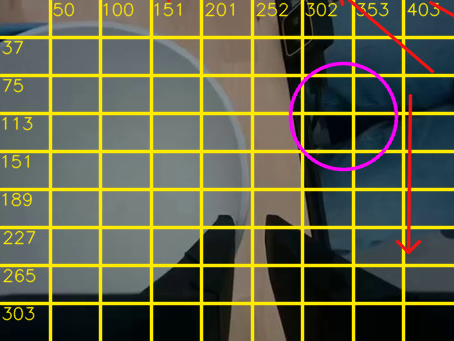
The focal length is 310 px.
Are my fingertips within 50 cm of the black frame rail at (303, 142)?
Yes
